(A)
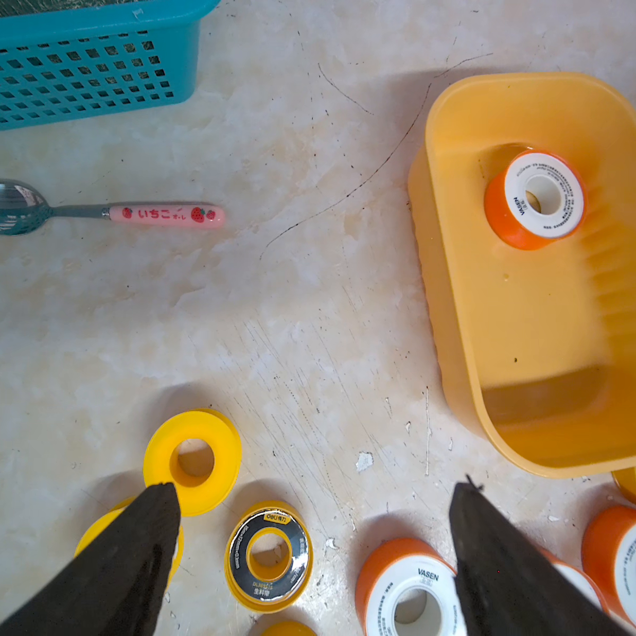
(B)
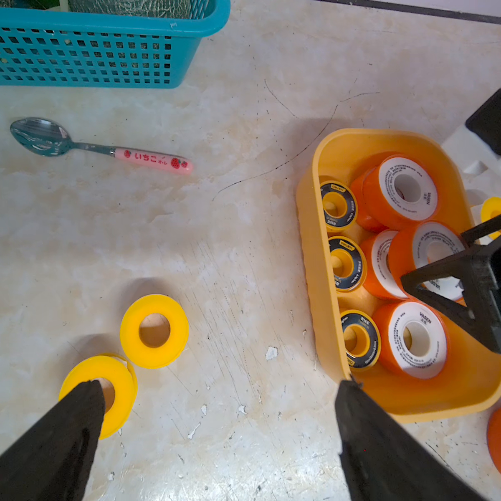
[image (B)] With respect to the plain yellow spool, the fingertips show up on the right side of the frame.
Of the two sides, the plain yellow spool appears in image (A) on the left.
